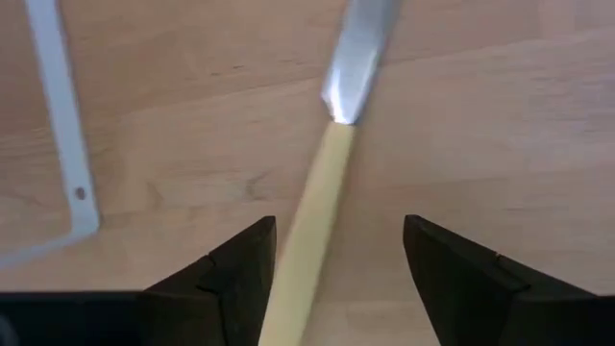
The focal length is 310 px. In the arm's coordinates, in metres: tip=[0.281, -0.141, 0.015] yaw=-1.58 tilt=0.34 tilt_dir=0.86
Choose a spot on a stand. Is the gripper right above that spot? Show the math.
Stand: pixel (59, 144)
Going straight down, the gripper lands at: (348, 211)
Error right in the picture ≈ -0.150 m
Error up in the picture ≈ 0.027 m
Picture right, in the arm's axes = (cos(yaw), sin(yaw)) = (cos(-1.58), sin(-1.58)) = (-0.009, -1.000)
Picture up, in the arm's axes = (-sin(yaw), cos(yaw)) = (1.000, -0.009)
Move = error right * picture right + error up * picture up = -0.150 * (-0.009, -1.000) + 0.027 * (1.000, -0.009) = (0.028, 0.150) m
Target = tip + move = (0.281, -0.141) + (0.028, 0.150) = (0.309, 0.009) m
Length of the move = sqrt(0.028^2 + 0.150^2) = 0.153 m
Lined up (within 0.02 m)? 0.153 >= 0.02, so no
